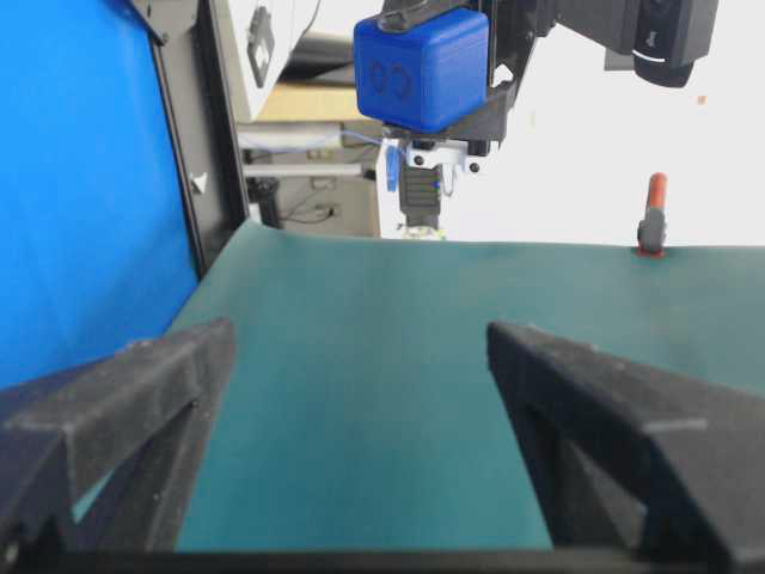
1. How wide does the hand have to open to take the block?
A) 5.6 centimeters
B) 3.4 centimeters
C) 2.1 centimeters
A
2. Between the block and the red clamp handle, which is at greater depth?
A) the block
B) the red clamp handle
B
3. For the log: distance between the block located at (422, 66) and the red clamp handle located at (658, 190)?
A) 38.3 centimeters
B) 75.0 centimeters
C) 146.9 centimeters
B
